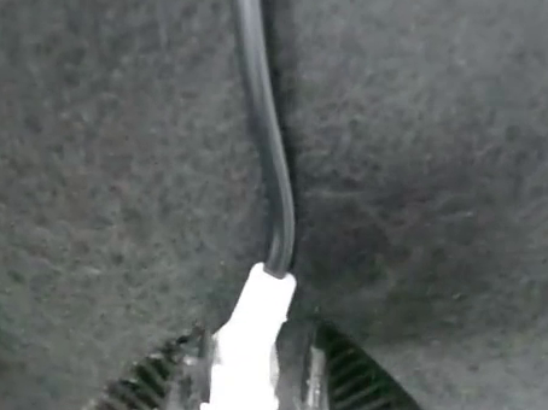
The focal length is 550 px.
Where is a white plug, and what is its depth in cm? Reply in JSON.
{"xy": [242, 405], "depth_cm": 12.4}
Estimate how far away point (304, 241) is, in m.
0.103
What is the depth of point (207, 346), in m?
0.119
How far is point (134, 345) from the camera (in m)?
0.125
